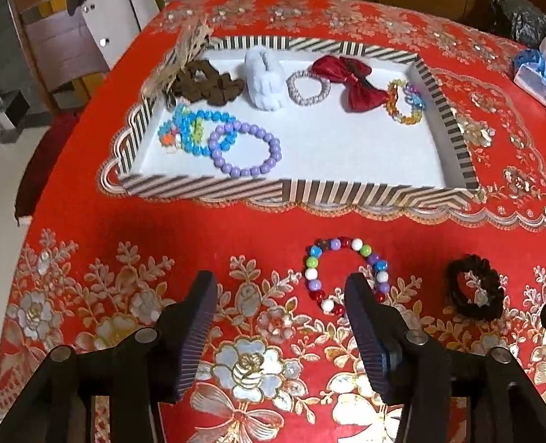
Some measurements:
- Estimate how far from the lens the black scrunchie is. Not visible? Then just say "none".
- ~0.220 metres.
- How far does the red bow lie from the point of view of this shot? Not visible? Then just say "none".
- ~0.329 metres.
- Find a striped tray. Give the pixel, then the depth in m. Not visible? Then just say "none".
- <293, 189>, 0.239 metres
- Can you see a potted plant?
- No.
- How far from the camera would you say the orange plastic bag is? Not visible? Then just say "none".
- none
